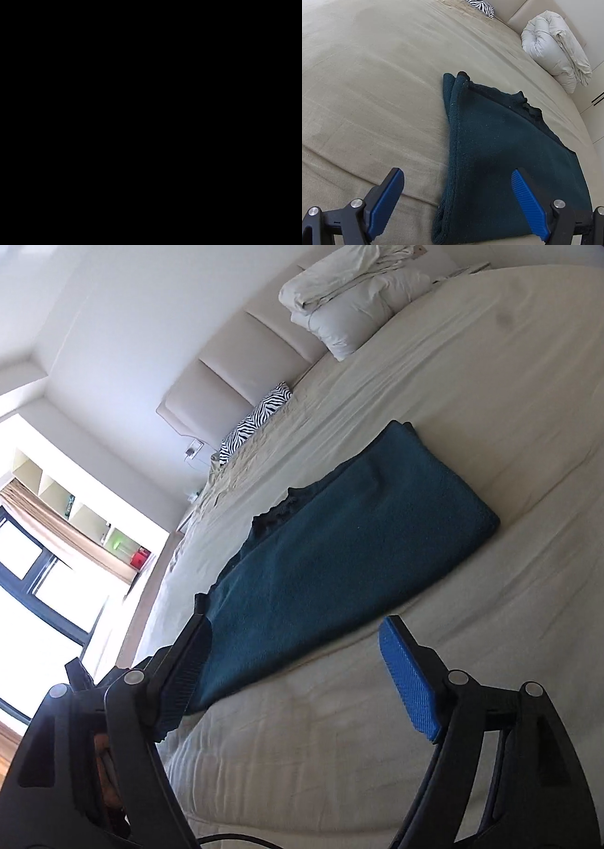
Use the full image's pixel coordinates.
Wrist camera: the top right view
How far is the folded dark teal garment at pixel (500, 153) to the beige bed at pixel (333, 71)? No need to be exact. about 24 centimetres
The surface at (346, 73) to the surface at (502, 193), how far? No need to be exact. about 23 centimetres
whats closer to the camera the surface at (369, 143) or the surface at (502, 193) the surface at (369, 143)
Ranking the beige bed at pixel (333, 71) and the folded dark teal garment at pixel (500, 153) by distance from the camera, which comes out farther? the folded dark teal garment
